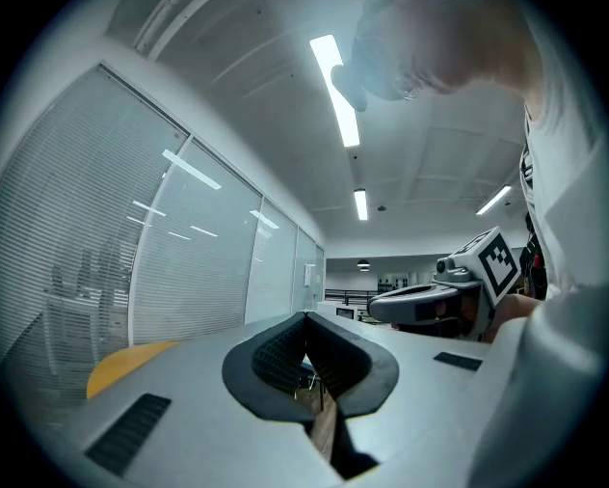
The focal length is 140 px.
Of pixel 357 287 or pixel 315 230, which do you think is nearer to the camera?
pixel 315 230

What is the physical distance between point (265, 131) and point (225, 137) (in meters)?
0.96

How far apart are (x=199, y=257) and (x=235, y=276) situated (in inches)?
18.60

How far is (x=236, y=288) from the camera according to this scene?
1.53m

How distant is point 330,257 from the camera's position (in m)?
4.65

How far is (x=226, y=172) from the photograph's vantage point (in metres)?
1.45

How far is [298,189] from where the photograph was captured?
3075 mm

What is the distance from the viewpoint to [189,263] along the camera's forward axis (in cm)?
106.7

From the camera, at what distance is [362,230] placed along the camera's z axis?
4.46 meters

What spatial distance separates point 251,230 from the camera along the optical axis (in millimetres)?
1803

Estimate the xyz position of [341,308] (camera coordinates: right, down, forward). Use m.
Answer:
(0.564, 0.978, 2.072)

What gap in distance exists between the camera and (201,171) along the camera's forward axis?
1.17 m

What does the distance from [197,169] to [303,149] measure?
2056 millimetres

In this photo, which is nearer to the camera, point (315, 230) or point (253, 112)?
point (253, 112)

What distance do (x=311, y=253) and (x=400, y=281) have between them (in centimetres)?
466.9

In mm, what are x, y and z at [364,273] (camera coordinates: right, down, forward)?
(2594, 1270, 5937)

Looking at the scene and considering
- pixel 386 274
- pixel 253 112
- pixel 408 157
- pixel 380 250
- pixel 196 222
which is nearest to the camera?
pixel 196 222

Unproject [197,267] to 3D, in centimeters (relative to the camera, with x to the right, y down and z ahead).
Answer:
(-97.0, 21.4, 113.1)

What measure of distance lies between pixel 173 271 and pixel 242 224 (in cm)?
92.3

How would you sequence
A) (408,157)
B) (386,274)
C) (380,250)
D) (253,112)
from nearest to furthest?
(253,112) < (408,157) < (380,250) < (386,274)

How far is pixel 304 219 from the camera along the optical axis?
3.26 meters

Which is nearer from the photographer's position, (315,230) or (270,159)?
(270,159)

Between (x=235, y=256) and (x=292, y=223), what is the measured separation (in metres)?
1.47
